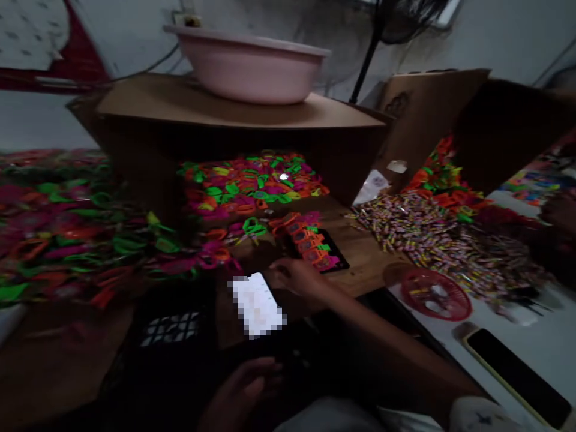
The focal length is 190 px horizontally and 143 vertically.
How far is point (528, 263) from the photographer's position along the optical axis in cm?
50.4

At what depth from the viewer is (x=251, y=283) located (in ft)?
1.332

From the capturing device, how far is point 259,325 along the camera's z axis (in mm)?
350

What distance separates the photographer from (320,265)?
1.239 feet

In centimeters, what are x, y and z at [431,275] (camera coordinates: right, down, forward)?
(37.5, 20.8, 46.1)

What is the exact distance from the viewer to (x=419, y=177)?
2.254 feet

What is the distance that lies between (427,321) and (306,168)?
0.751 metres

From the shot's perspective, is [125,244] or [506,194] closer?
[125,244]

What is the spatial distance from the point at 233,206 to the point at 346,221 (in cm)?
37.6

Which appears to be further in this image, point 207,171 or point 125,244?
point 207,171

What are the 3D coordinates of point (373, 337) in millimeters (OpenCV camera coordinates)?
(119, 224, 250)

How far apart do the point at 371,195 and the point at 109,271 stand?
737mm

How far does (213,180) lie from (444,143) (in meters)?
1.083

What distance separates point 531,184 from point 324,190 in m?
1.457

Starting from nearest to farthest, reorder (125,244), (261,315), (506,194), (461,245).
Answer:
(261,315)
(125,244)
(461,245)
(506,194)

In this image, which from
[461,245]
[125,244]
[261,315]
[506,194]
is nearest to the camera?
[261,315]

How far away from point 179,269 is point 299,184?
0.537 metres

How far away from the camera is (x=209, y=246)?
18.93 inches

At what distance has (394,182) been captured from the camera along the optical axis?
0.737m

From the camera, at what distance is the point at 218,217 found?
0.593 metres

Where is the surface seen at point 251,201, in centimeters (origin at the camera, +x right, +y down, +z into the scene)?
(-12.1, -6.4, 65.2)

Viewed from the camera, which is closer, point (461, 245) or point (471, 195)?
point (461, 245)

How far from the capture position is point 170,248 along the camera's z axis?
44.4cm
